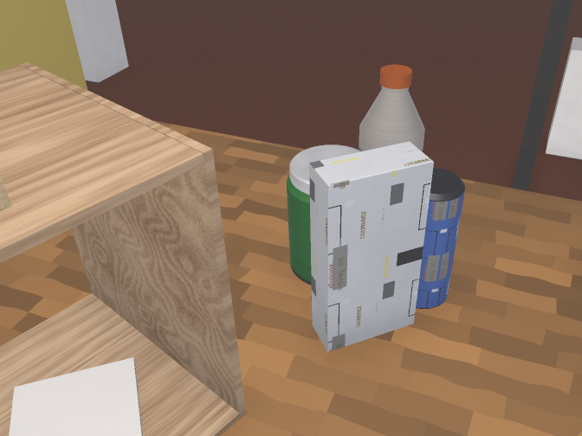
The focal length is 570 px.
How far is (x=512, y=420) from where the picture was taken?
448 mm

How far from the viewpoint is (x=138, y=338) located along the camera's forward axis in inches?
20.86

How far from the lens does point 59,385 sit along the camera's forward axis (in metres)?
0.480

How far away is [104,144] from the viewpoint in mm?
336

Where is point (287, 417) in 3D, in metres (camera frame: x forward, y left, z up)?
(0.461, 0.003, -0.161)

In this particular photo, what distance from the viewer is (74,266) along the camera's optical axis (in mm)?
629

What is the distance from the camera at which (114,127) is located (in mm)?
354

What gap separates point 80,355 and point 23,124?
0.238 meters

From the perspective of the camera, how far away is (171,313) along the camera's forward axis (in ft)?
1.521

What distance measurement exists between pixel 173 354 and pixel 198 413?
62mm

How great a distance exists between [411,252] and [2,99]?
0.328 meters

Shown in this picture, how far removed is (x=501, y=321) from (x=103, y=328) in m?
0.375

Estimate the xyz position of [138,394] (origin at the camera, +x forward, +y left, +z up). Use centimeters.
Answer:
(47.6, 12.5, -14.4)

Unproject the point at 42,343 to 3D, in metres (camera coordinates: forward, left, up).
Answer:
(0.530, 0.225, -0.114)

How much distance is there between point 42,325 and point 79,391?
10.5 centimetres

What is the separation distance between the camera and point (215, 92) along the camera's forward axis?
2793 mm

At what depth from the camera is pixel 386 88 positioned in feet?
1.769
